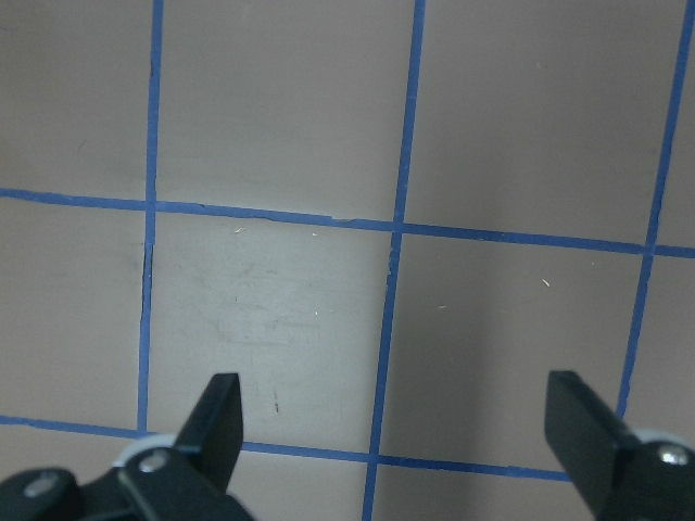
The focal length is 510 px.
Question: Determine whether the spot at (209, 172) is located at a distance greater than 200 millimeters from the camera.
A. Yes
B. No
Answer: A.

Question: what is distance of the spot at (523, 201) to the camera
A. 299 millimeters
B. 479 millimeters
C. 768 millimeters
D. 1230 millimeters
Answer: B.

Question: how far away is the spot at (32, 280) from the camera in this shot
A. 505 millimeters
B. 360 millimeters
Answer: A.

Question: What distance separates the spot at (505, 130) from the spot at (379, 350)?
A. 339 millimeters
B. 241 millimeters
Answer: B.

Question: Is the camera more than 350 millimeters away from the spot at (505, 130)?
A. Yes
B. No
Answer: A.

